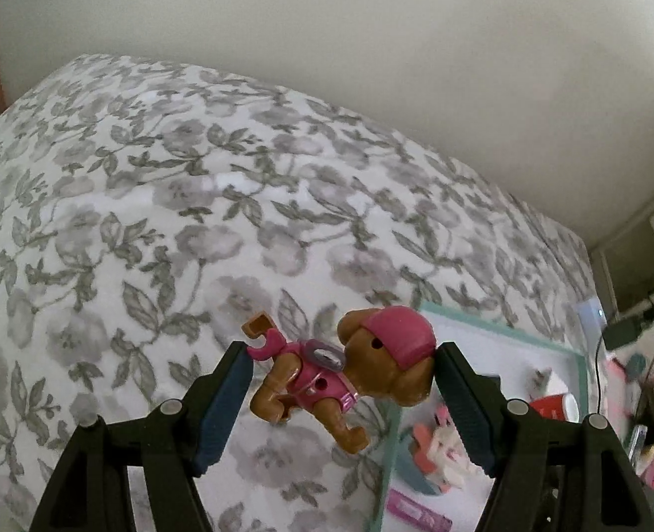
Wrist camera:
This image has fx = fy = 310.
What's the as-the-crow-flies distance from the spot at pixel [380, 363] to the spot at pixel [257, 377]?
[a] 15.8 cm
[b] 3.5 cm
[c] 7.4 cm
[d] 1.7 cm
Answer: a
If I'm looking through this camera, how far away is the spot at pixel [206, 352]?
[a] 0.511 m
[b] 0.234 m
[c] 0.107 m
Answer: b
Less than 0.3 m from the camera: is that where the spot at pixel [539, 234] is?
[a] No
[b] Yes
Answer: a
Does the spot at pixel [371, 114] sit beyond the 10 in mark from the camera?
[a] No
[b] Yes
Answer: b
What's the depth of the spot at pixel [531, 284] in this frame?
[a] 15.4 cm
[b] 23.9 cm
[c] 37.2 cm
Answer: c
